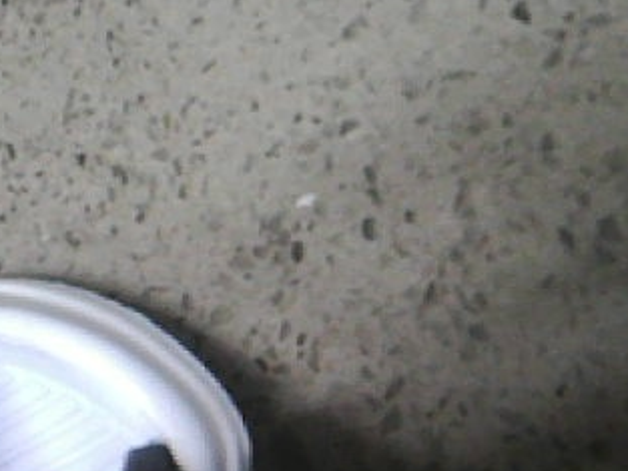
- Camera distance of the point at column 243, row 173? No need to be exact.
- Approx. 6 inches
- How far is the point at column 358, row 75 from where the picture was taken? No need to be exact.
- Approx. 5 inches
- depth from camera for the point at column 330, row 39
No need to be exact.
- Approx. 6 inches
